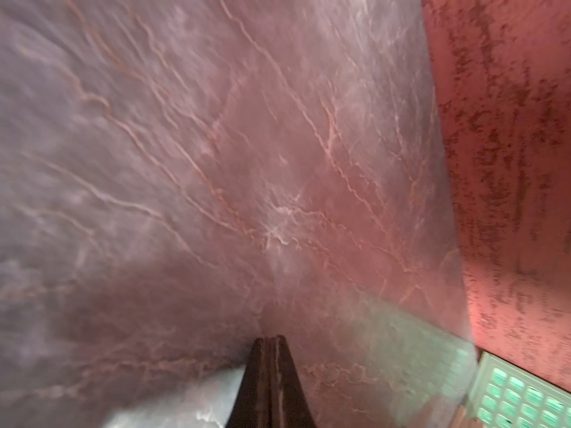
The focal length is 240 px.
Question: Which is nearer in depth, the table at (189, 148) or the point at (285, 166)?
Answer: the table at (189, 148)

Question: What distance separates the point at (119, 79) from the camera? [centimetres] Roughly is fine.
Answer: 5 centimetres

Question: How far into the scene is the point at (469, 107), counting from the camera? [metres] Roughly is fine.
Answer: 0.19 metres

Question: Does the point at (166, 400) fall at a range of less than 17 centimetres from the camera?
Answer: yes

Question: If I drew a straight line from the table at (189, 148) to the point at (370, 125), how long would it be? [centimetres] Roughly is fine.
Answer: 9 centimetres

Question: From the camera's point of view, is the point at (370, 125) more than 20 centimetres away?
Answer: no

